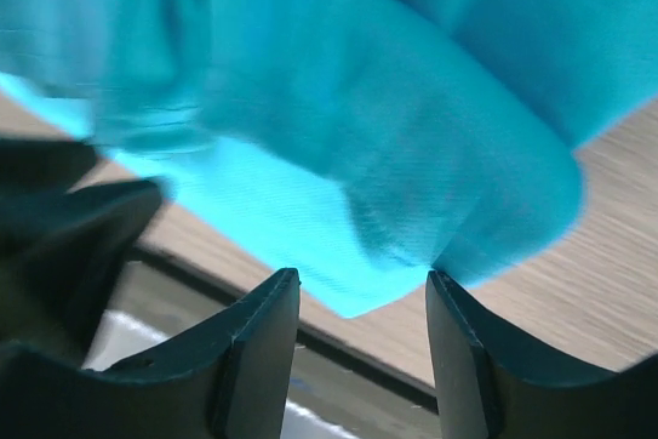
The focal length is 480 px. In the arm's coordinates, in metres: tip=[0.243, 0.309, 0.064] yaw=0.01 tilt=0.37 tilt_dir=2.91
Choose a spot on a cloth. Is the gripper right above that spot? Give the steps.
Cloth: at (368, 103)
Spot straight below the gripper: (374, 249)
Error right in the image ≈ -0.003 m
Error up in the image ≈ 0.053 m
Image right, in the arm's axes = (cos(yaw), sin(yaw)) = (cos(0.01), sin(0.01)) = (1.000, 0.010)
Image up, in the arm's axes = (-sin(yaw), cos(yaw)) = (-0.010, 1.000)
Move = error right × image right + error up × image up = -0.003 × (1.000, 0.010) + 0.053 × (-0.010, 1.000) = (-0.004, 0.053) m
Target = tip + move = (0.243, 0.309) + (-0.004, 0.053) = (0.239, 0.362) m
Length of the move = √((-0.004)² + 0.053²) = 0.053 m
Lined up (within 0.02 m)? 0.053 ≥ 0.02, so no
